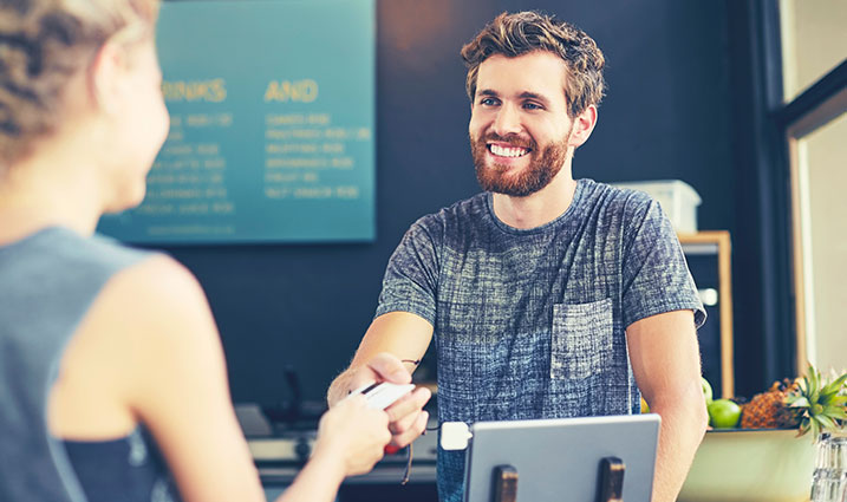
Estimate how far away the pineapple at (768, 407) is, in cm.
135.2
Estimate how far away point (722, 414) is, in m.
1.409
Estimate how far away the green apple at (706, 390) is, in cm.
147.5
